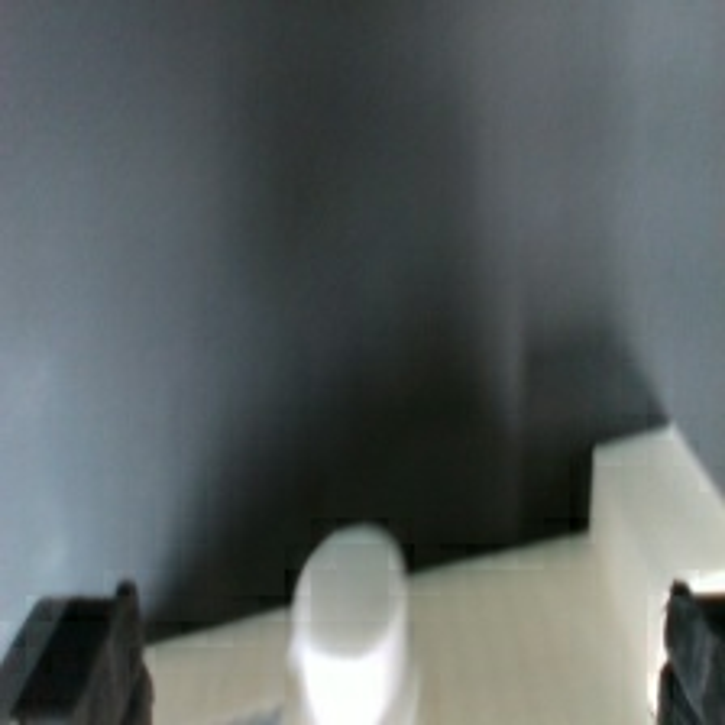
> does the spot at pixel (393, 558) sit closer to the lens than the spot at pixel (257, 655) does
yes
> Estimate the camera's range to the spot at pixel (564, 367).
12.2 centimetres
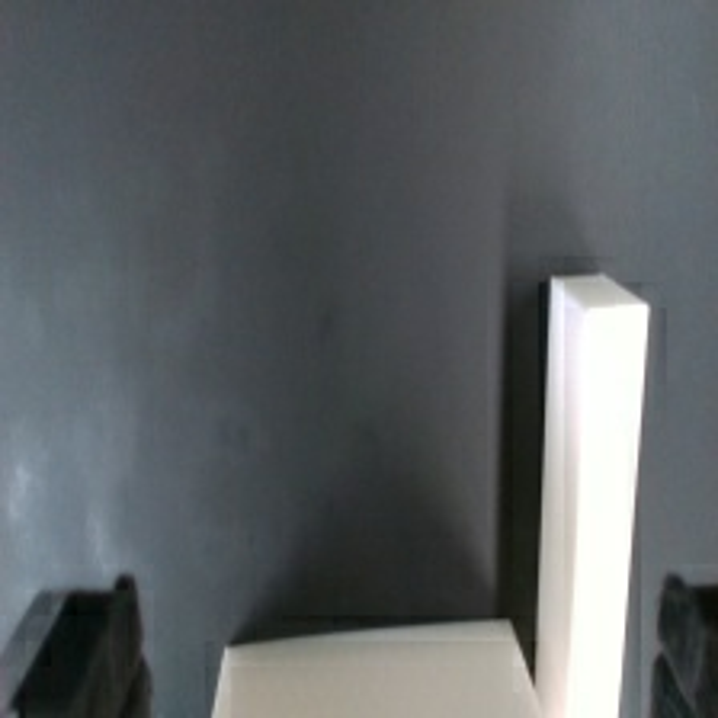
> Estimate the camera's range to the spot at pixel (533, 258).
19.4 centimetres
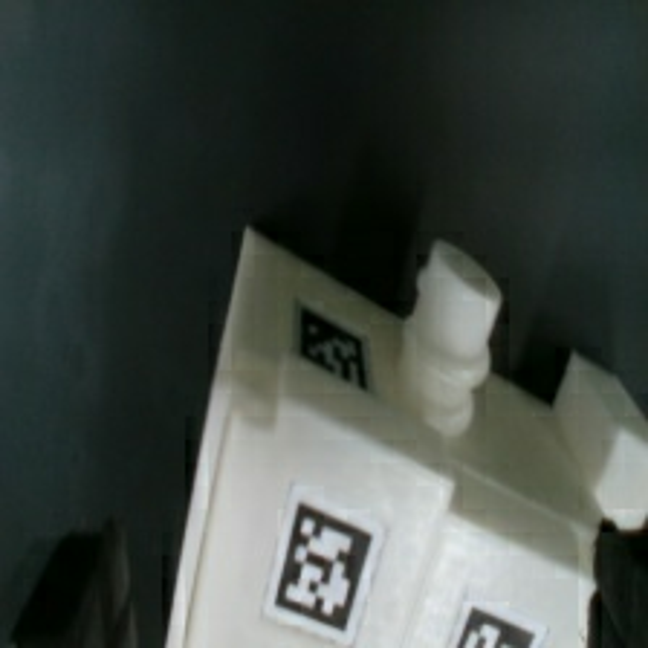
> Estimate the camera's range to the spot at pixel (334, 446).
11.0 centimetres
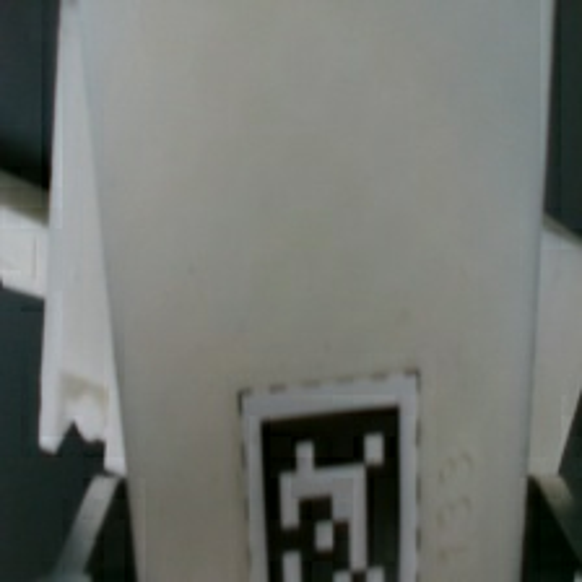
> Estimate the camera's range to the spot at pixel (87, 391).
10.0 centimetres
